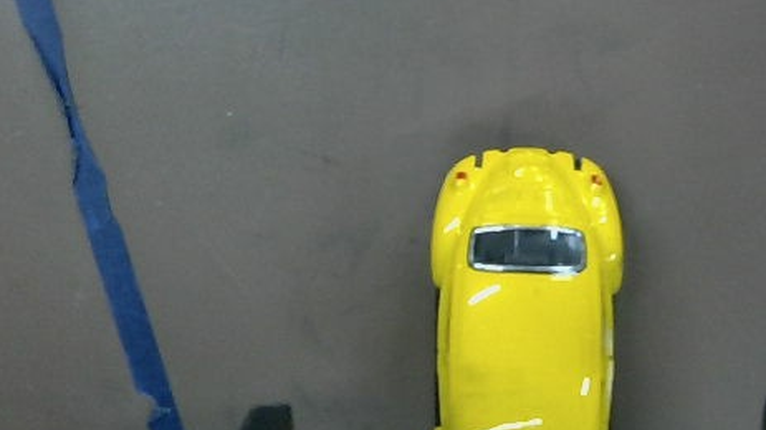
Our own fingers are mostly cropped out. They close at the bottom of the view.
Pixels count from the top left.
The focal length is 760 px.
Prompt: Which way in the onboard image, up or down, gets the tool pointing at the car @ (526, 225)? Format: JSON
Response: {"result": "up"}

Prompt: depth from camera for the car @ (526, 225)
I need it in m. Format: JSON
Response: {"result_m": 0.177}

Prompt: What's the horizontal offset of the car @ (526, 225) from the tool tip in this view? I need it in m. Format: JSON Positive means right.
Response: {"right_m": 0.002}

